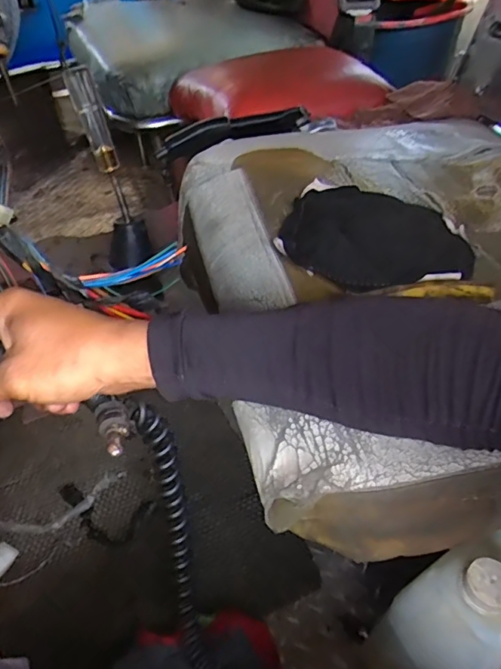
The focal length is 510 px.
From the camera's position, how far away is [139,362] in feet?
1.03

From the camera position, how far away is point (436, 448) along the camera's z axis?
31.5 cm

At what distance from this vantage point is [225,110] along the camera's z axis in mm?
751

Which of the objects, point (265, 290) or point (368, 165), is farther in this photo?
point (368, 165)

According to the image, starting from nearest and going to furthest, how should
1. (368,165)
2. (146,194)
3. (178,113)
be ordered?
(368,165) < (178,113) < (146,194)

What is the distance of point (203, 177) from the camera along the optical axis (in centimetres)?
59.4

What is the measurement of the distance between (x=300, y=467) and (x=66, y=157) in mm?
1546

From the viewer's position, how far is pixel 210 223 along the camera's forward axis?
0.52 metres

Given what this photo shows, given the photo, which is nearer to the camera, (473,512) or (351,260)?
(473,512)

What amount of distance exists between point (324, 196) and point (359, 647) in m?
0.46

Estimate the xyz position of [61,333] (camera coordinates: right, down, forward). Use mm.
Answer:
(-116, -1, 314)

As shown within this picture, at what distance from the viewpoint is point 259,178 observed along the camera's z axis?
1.842 ft

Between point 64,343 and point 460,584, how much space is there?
1.003 feet

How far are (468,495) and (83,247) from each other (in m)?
1.04

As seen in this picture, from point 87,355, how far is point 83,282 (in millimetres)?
95

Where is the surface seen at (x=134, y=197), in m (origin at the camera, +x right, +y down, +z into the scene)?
(-0.301, -0.356, 1.326)

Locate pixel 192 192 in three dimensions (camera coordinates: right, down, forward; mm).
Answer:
(-66, -161, 583)

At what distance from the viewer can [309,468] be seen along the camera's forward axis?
12.91 inches

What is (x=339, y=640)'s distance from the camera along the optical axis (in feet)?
1.76

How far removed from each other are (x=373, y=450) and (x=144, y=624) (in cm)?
37.7

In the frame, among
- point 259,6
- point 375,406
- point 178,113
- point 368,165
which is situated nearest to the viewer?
point 375,406

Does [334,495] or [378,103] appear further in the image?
[378,103]

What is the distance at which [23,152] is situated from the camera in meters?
1.52
